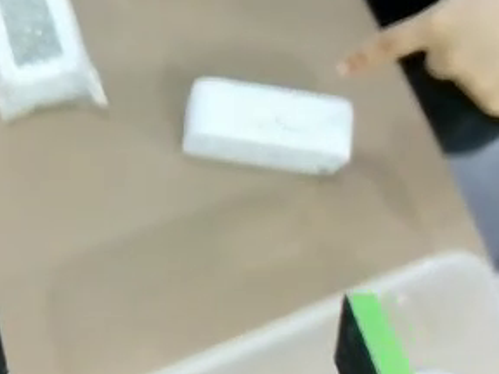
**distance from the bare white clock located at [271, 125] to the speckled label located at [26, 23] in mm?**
217

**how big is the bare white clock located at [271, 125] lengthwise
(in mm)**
135

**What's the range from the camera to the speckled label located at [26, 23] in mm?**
515

